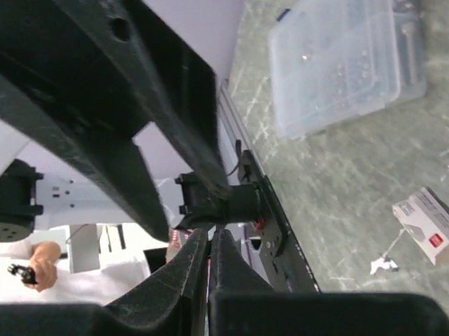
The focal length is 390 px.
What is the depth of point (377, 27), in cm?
30.2
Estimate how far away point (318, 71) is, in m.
0.38
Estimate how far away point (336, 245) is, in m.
0.45
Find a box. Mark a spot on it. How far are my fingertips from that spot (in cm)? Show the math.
Where the fingertips would meet: pixel (213, 235), depth: about 14.9 cm
Box: pixel (439, 236), depth: about 28.6 cm
Ahead = object depth - fingertip depth = 28.6 - 14.9 = 13.7 cm
Right of the fingertips: about 16.1 cm
Down from the fingertips: about 1.9 cm
Total distance = sqrt(ahead^2 + right^2 + down^2) = sqrt(13.7^2 + 16.1^2 + 1.9^2) = 21.2 cm
